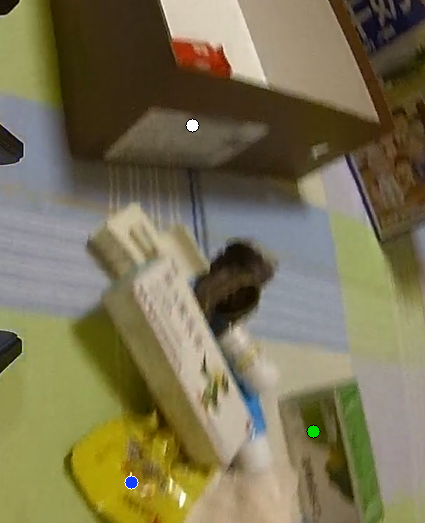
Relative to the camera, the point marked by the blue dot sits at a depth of 29.1 centimetres.
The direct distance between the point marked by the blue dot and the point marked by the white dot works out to 22.3 centimetres.
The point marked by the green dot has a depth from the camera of 37.8 centimetres.
